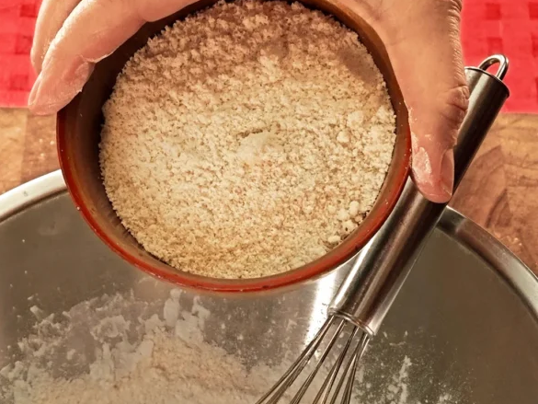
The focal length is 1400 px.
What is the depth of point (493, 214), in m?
0.609
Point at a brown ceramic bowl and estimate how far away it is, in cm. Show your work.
Location: (91, 122)
Edge pixels: (62, 167), (407, 122)
Span in the image = sqrt((407 - 62)^2 + (167 - 122)^2) = 348 px
Actual span: about 11.3 cm
Distance = focal length * actual span / span in the image = 1400 * 11.3 / 348 = 45.5 cm
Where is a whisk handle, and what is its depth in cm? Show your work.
Location: (417, 210)
Edge pixels: (352, 319), (507, 61)
Span in the image = sqrt((507 - 352)^2 + (319 - 61)^2) = 301 px
Actual span: about 10.7 cm
Distance = focal length * actual span / span in the image = 1400 * 10.7 / 301 = 49.8 cm
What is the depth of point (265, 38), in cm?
45.9
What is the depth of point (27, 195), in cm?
55.0
